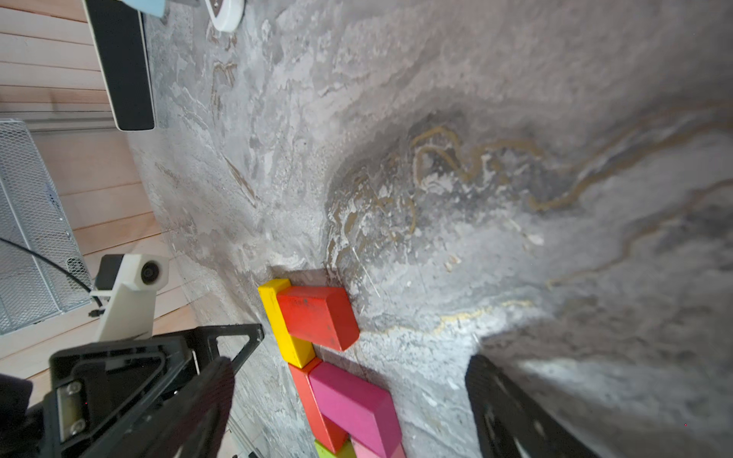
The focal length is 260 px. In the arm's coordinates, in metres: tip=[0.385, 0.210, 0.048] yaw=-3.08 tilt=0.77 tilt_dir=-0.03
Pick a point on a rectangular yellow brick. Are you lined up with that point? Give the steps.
Rectangular yellow brick: at (296, 350)
Spot straight below the gripper: (406, 322)
Gap right in the image ≈ -0.076 m
Gap up in the image ≈ -0.063 m
Image right, in the arm's axes = (cos(yaw), sin(yaw)) = (cos(-3.08), sin(-3.08)) = (-0.998, -0.062)
Image up, in the arm's axes = (-sin(yaw), cos(yaw)) = (0.062, -0.998)
Move = gap right × image right + gap up × image up = -0.076 × (-0.998, -0.062) + (-0.063) × (0.062, -0.998) = (0.072, 0.068) m
Target = tip + move = (0.385, 0.210) + (0.072, 0.068) = (0.457, 0.278) m
Length of the move = √(0.072² + 0.068²) = 0.099 m
Lined up (within 0.02 m)? 0.099 ≥ 0.02, so no
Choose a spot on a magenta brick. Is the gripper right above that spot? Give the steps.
Magenta brick: at (355, 403)
Spot straight below the gripper: (406, 322)
Gap right in the image ≈ -0.019 m
Gap up in the image ≈ -0.057 m
Image right, in the arm's axes = (cos(yaw), sin(yaw)) = (cos(-3.08), sin(-3.08)) = (-0.998, -0.062)
Image up, in the arm's axes = (-sin(yaw), cos(yaw)) = (0.062, -0.998)
Move = gap right × image right + gap up × image up = -0.019 × (-0.998, -0.062) + (-0.057) × (0.062, -0.998) = (0.015, 0.058) m
Target = tip + move = (0.385, 0.210) + (0.015, 0.058) = (0.400, 0.268) m
Length of the move = √(0.015² + 0.058²) = 0.060 m
Lined up (within 0.02 m)? 0.060 ≥ 0.02, so no
